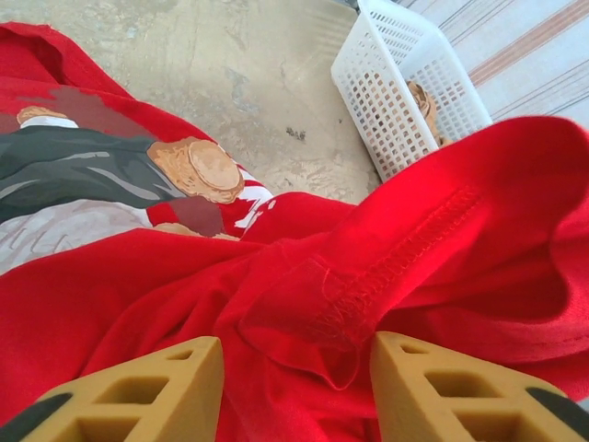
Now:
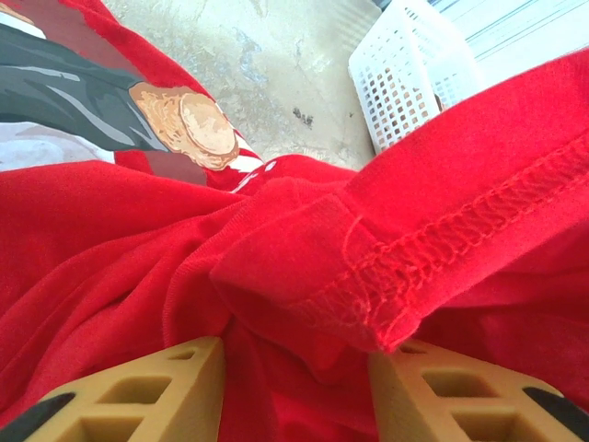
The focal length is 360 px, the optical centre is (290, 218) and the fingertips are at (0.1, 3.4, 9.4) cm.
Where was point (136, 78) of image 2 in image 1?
[150, 140]
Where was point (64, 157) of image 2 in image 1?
[110, 222]
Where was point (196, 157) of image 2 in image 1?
[210, 196]
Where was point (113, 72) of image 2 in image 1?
[132, 140]
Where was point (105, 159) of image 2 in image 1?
[140, 218]
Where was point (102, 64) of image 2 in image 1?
[123, 136]
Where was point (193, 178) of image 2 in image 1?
[211, 215]
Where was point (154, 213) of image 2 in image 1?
[186, 263]
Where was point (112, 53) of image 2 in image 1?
[128, 124]
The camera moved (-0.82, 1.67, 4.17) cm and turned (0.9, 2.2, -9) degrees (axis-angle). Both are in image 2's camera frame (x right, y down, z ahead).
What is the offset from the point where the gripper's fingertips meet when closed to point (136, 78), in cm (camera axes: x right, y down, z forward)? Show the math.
In image 1: (150, 140)
Lens distortion: small
With the camera's turn undone = (150, 140) rotated by (-0.9, -2.2, 9) degrees = (148, 123)
Parallax in y = 123 − 78 = 45 px
Pixels from centre = 123 − 218 = -95 px
Depth = (focal length × move down − pixels from centre × move ahead) ÷ parallax = (360 × 1.67 − (-95) × 4.17) ÷ 45 = (601.2 − (-396.15)) ÷ 45 = 997.35 ÷ 45 = 22.2 cm
Right of the camera = (x − centre x) × depth ÷ focal length = (136 − 290) × 22.2 ÷ 360 = -9.5 cm
Down from the camera = (y − centre y) × depth ÷ focal length = (78 − 218) × 22.2 ÷ 360 = -8.6 cm
From the fingertips = (right, down, depth) − fingertips = (-9.5, -8.6, 22.2) − (0.1, 3.4, 9.4) = (-9.6, -12.0, 12.8) cm
Between the fingers? no
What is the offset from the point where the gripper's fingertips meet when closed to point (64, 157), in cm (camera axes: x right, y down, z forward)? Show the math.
In image 1: (110, 222)
Lens distortion: small
With the camera's turn undone = (110, 222) rotated by (-0.9, -2.2, 9) degrees = (94, 198)
Parallax in y = 198 − 157 = 41 px
Pixels from centre = 198 − 218 = -20 px
Depth = (focal length × move down − pixels from centre × move ahead) ÷ parallax = (360 × 1.67 − (-20) × 4.17) ÷ 41 = (601.2 − (-83.4)) ÷ 41 = 684.6 ÷ 41 = 16.7 cm
Right of the camera = (x − centre x) × depth ÷ focal length = (64 − 290) × 16.7 ÷ 360 = -10.5 cm
Down from the camera = (y − centre y) × depth ÷ focal length = (157 − 218) × 16.7 ÷ 360 = -2.8 cm
From the fingertips = (right, down, depth) − fingertips = (-10.5, -2.8, 16.7) − (0.1, 3.4, 9.4) = (-10.6, -6.2, 7.3) cm
Between the fingers? no
